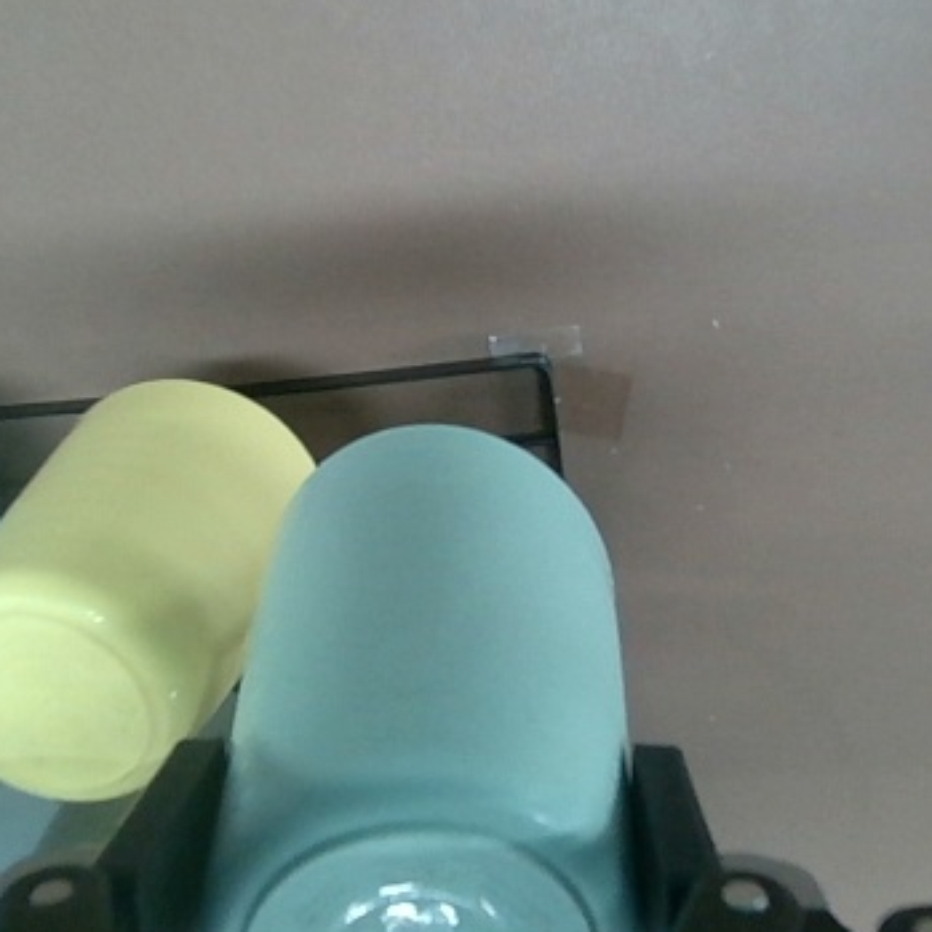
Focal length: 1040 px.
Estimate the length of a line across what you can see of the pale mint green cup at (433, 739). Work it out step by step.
Actual size ≈ 5.9 cm
Opposite edges: (228, 739), (628, 739)
Size in the image = 628 − 228 = 400 px
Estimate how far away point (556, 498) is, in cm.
19.7
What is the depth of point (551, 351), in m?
0.346
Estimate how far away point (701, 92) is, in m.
0.318
